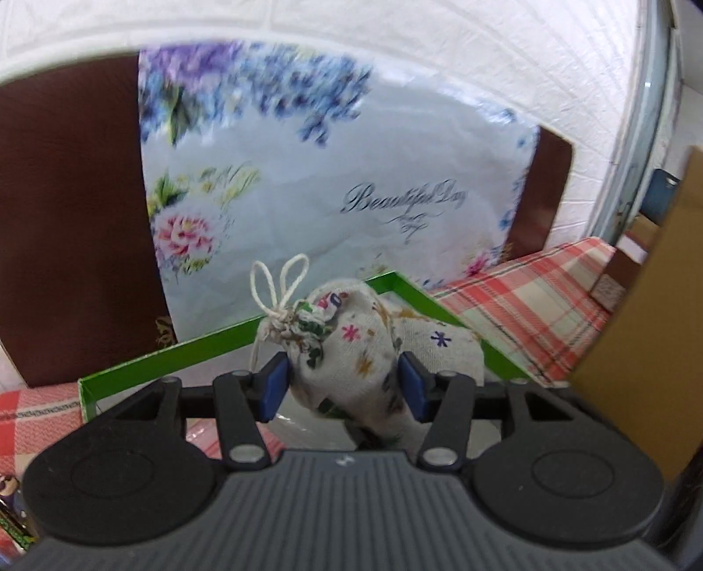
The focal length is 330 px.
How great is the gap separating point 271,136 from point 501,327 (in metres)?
0.327

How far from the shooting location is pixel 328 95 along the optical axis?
207mm

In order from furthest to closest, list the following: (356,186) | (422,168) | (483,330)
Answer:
1. (483,330)
2. (422,168)
3. (356,186)

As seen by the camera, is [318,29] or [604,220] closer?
[318,29]

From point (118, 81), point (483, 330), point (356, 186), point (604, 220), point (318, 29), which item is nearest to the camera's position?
point (118, 81)

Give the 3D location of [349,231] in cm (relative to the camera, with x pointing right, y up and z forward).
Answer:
(0.5, 4.7, 28.9)

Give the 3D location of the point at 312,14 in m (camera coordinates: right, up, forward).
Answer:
(-0.023, 0.200, 0.181)

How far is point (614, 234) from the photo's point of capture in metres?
1.032

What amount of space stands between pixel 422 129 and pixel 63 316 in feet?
1.114

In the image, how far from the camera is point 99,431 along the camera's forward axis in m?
0.055

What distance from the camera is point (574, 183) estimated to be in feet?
1.913

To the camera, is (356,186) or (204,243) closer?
(204,243)

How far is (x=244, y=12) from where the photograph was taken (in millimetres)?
158

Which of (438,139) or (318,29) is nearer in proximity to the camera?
(318,29)

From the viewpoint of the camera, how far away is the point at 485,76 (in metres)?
0.299

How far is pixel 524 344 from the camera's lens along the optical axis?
34.5cm

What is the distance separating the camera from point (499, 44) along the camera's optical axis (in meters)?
0.280

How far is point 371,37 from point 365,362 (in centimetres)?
25.2

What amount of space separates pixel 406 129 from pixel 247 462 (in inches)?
10.80

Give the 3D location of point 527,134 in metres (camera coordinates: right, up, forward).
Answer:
(0.251, 0.206, 0.364)

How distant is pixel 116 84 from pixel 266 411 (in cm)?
19.4

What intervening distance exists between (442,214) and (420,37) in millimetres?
192

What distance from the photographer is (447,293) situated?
0.414 m
